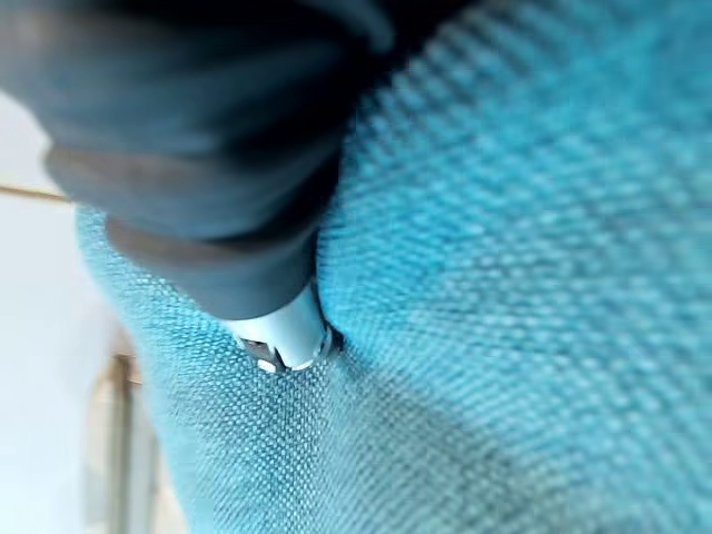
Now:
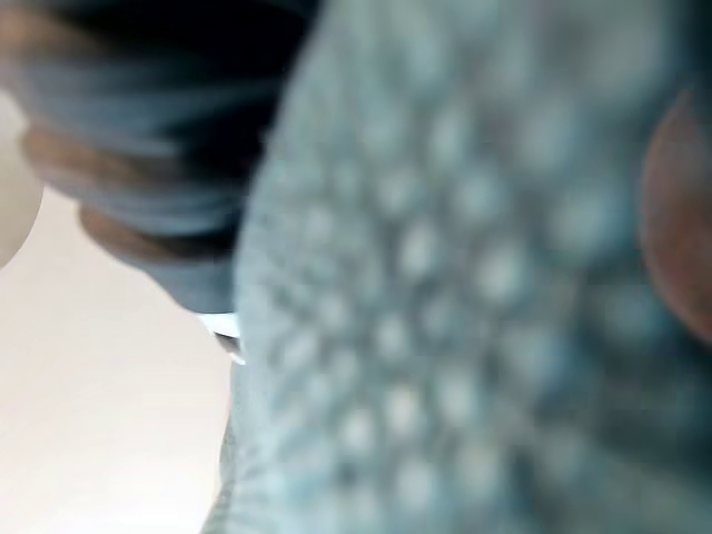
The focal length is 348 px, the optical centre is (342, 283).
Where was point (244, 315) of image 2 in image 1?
moved
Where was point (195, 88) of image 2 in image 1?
moved
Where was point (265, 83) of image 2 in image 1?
moved
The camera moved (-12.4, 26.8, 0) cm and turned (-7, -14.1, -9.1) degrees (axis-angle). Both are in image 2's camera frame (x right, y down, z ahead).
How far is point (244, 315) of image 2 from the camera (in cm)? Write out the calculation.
Same point in image 1: it moved, so can't triangulate
Estimated depth ≈ 6.1 cm
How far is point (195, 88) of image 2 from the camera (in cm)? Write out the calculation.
Same point in image 1: it moved, so can't triangulate
Estimated depth ≈ 4.4 cm
